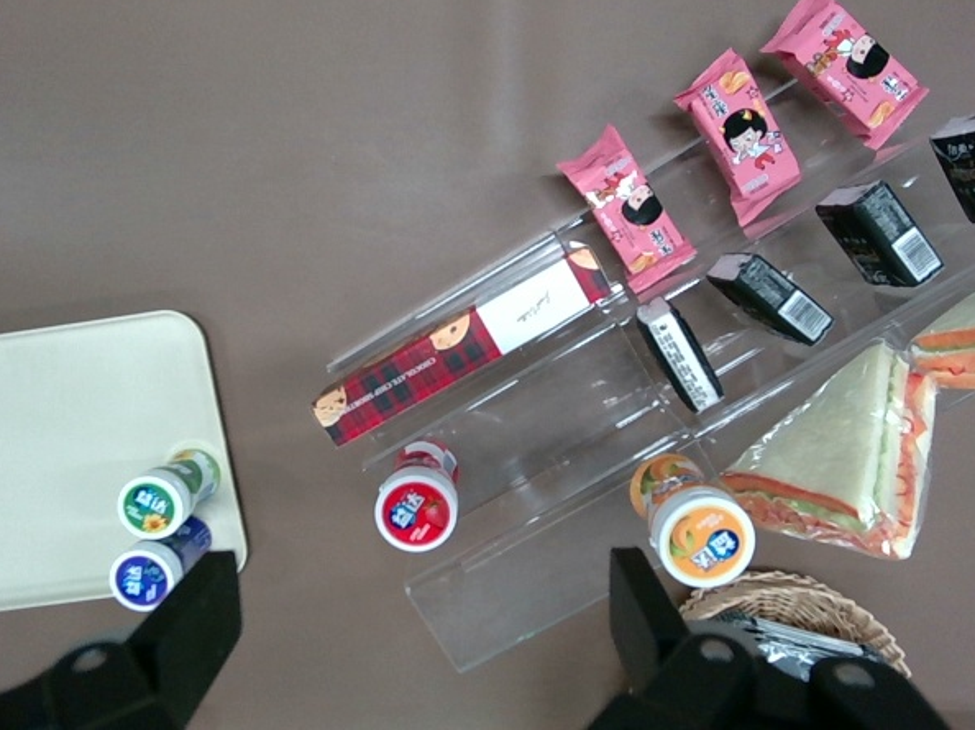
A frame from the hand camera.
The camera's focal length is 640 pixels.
Question: The sandwich at (836,474): nearer than 5 inches to the end effector's fingertips?
Answer: no

